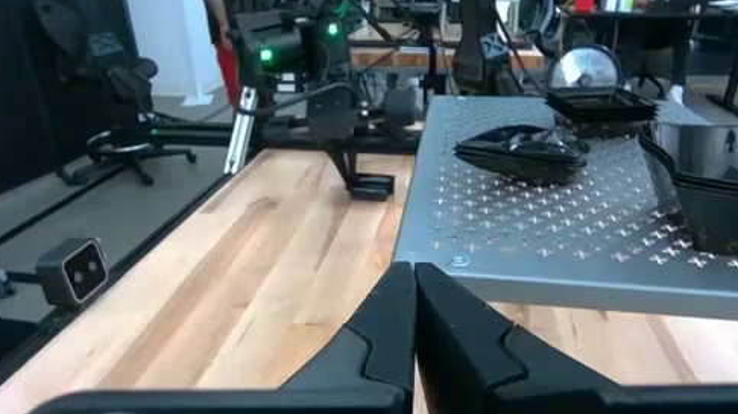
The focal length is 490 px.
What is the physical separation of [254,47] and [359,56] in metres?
1.24

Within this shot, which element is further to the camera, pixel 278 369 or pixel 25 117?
pixel 25 117

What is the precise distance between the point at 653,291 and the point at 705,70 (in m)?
4.39

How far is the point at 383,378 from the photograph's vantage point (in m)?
0.06

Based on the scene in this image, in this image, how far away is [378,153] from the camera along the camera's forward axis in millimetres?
778

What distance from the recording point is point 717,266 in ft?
0.65

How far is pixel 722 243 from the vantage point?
204 mm

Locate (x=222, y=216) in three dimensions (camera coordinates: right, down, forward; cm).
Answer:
(-17.5, 1.1, 59.5)

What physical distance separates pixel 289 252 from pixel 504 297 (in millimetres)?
349

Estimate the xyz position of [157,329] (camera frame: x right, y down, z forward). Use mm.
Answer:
(-174, 101, 407)

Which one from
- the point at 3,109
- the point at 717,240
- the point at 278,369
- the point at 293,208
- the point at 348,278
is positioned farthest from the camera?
the point at 3,109

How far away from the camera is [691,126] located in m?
0.25

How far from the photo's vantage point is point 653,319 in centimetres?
39.9

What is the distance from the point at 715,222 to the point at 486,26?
0.54 meters

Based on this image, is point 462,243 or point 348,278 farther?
point 348,278

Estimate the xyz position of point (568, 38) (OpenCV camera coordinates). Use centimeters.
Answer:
(149.2, -125.7, 364.2)

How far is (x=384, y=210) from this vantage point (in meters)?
0.60

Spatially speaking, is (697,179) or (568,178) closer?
(697,179)

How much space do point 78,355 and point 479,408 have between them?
40.4 centimetres

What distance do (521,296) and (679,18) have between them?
13.530 ft

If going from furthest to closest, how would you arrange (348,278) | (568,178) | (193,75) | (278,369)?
(193,75) > (348,278) > (278,369) > (568,178)

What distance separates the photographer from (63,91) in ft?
8.84

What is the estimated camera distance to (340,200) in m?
0.63
